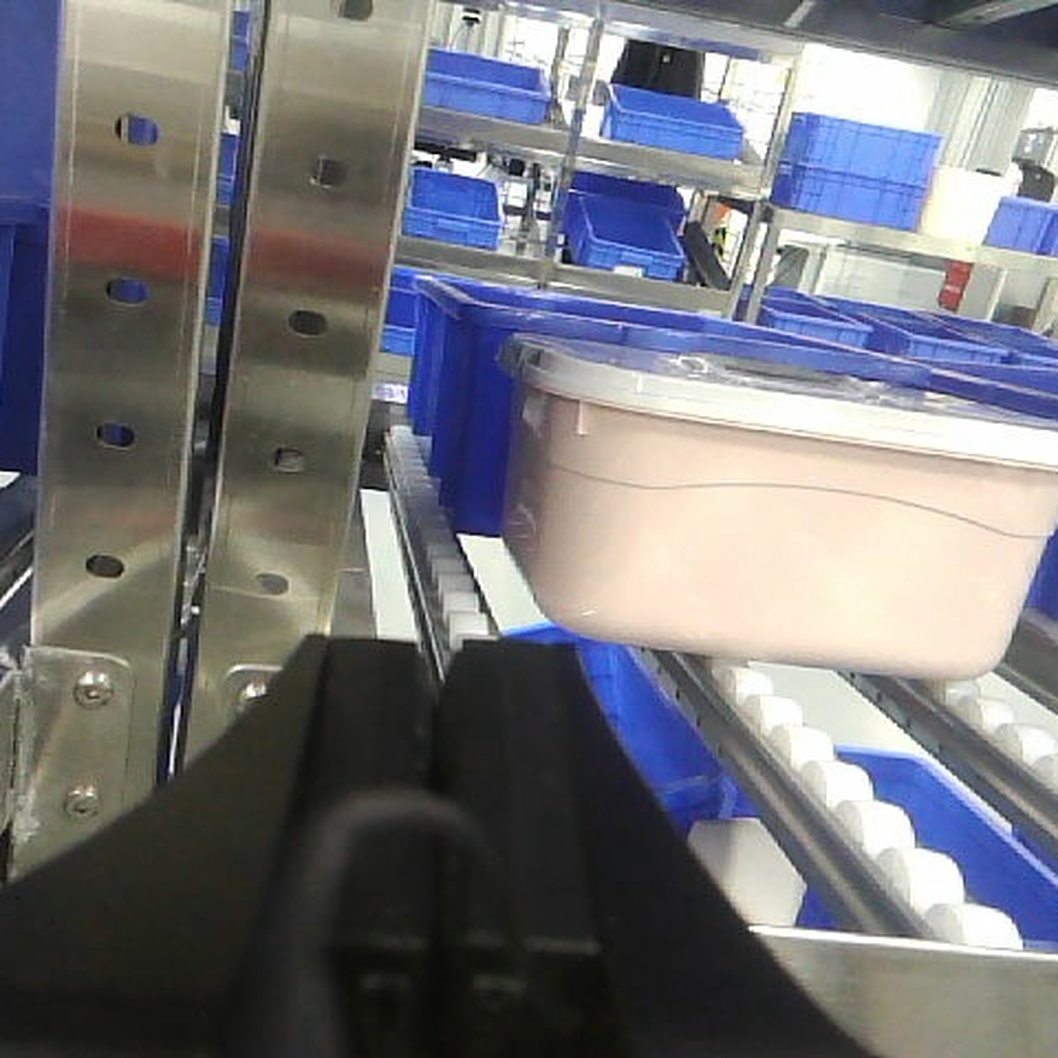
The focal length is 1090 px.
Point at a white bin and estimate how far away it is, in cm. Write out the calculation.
Position in the image: (790, 508)
Edge pixels: (508, 484), (1047, 538)
Apparent span = √((1047 − 508)² + (538 − 484)²) = 542 px
Physical span ≈ 29.3 cm
Distance = focal length × physical span ÷ apparent span = 1090 × 29.3 ÷ 542 = 58.9 cm
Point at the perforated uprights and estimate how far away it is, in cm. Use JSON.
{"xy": [164, 336], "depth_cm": 34.7}
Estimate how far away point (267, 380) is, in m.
0.37
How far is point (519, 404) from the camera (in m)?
0.63
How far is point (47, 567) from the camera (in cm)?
38.4
